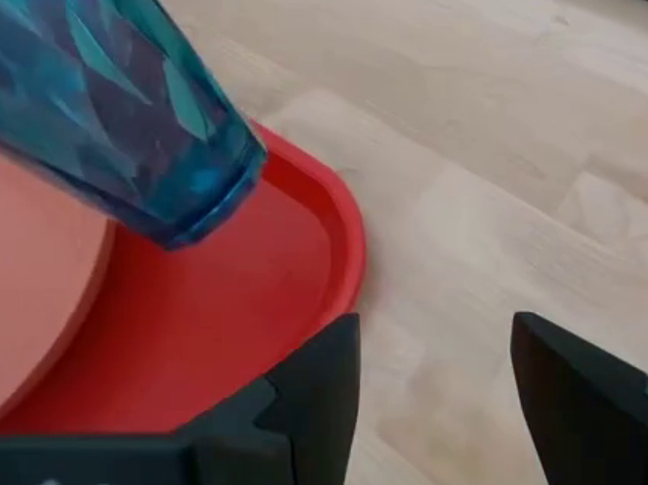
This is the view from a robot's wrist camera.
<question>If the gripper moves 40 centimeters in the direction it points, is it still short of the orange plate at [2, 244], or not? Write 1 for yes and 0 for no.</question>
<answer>0</answer>
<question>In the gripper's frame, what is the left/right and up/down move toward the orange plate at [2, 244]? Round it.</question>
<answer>left by 24 centimeters / down by 4 centimeters</answer>
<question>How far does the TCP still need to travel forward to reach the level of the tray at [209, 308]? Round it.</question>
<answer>roughly 13 centimeters</answer>
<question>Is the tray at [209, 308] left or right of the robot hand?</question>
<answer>left</answer>
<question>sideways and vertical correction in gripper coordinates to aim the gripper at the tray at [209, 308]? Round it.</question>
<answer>left by 10 centimeters / down by 6 centimeters</answer>
